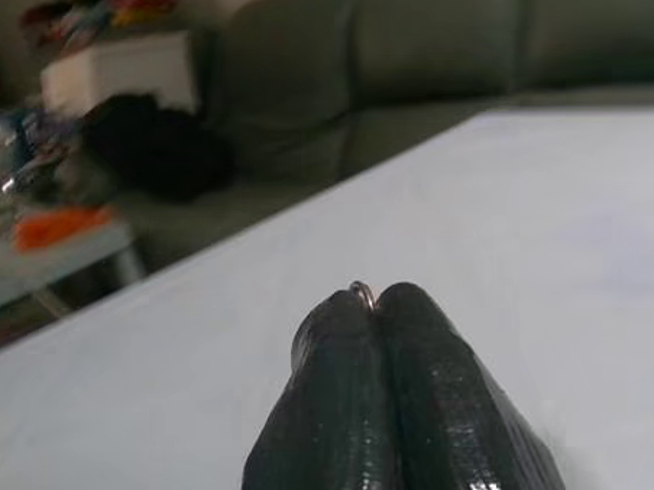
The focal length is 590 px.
1. How much farther away does the spot at pixel column 132, row 353 sit than the spot at pixel column 125, row 448? Give it in centimetres.
6.9
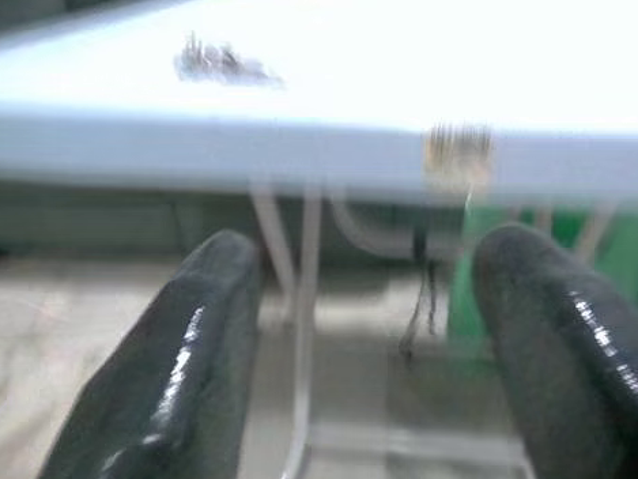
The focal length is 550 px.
2. How much farther away does the spot at pixel column 304, row 157 sit than the spot at pixel column 512, row 249? Give it in centimetres.
16.8
